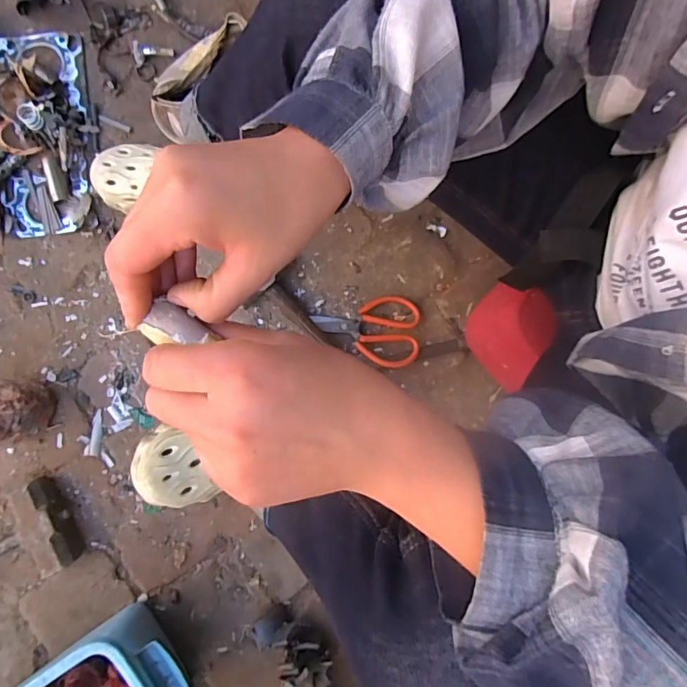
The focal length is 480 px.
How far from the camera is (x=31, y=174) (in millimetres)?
688

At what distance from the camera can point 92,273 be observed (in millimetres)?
717

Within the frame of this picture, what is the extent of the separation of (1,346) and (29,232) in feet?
0.582

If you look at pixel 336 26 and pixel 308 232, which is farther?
pixel 336 26

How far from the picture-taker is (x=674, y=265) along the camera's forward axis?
267mm

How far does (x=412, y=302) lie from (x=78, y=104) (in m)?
0.618

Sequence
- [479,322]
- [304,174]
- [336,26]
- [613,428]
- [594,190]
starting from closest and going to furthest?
[304,174], [613,428], [336,26], [594,190], [479,322]

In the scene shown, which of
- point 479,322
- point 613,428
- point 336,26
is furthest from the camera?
point 479,322

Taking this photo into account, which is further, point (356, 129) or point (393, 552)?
point (393, 552)

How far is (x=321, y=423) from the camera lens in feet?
0.722

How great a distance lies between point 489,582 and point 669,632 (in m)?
0.078

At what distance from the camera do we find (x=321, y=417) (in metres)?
0.220

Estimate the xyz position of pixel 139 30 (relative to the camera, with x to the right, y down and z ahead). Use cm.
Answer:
(-33.4, -51.4, 71.7)

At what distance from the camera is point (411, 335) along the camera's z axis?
78.8cm

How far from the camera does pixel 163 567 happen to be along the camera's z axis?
715 mm

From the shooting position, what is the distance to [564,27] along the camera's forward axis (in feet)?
0.836

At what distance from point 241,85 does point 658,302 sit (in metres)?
0.370

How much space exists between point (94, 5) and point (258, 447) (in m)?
0.837

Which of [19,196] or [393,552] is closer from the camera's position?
[393,552]

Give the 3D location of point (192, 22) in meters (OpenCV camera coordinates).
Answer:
(-0.245, -0.523, 0.714)

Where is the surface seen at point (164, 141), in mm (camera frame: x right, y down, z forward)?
(-288, -326, 723)

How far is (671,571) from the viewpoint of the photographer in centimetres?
23.4

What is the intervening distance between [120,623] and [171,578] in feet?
0.292
